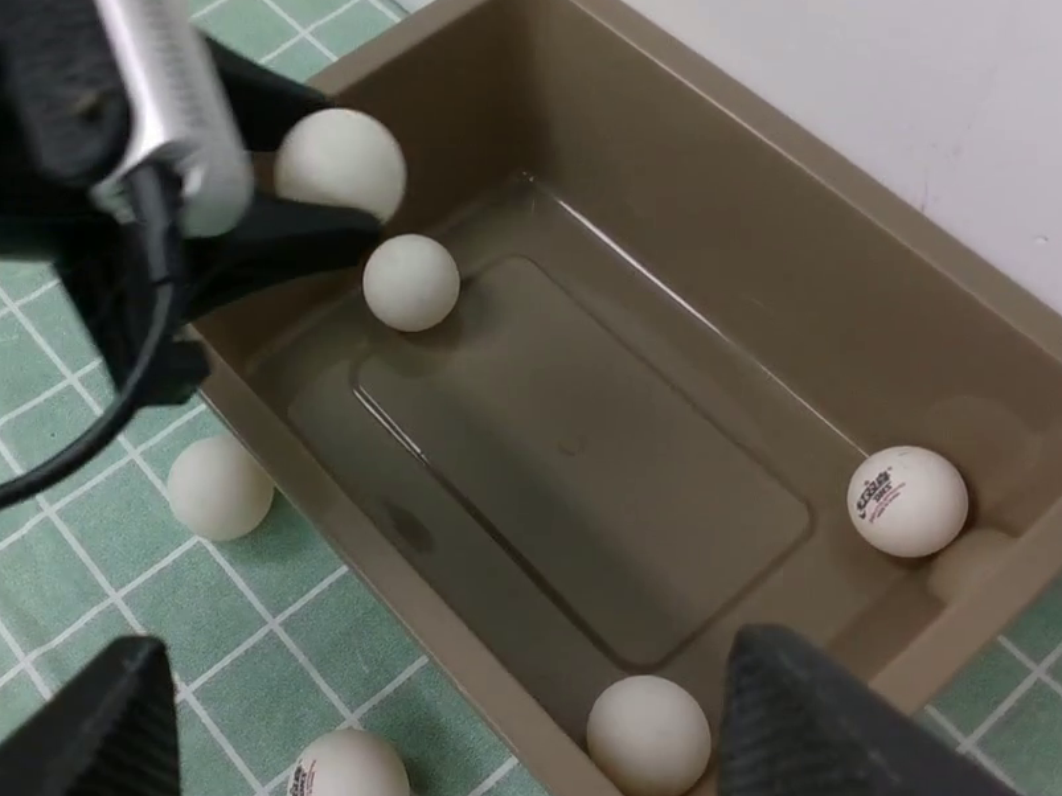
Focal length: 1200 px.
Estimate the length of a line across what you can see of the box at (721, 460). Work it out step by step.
Real size ≈ 29.6 cm
Opposite edges: (340, 60), (939, 688)
Apparent size = √((939 - 340)² + (688 - 60)²) = 868 px
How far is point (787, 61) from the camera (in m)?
0.423
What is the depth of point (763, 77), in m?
0.438
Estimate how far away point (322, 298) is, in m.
0.505
